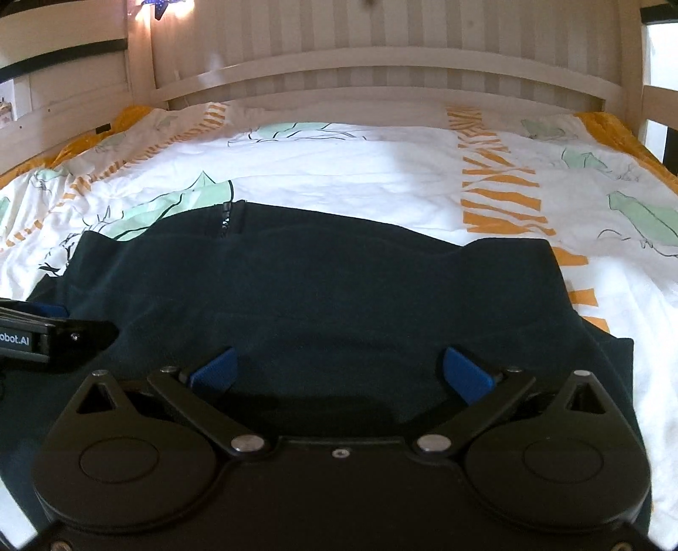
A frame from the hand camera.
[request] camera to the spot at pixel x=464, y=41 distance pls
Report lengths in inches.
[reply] Somewhere near 27.3in.
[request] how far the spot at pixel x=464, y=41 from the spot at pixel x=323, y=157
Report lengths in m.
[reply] approx 0.705m
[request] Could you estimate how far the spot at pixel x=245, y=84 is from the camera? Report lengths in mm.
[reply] I'd say 942mm.
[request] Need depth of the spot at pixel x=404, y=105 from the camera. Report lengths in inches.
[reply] About 29.5in from the camera.
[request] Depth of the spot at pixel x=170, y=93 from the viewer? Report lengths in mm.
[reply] Looks like 985mm.
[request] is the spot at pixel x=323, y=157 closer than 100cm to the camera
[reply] Yes.
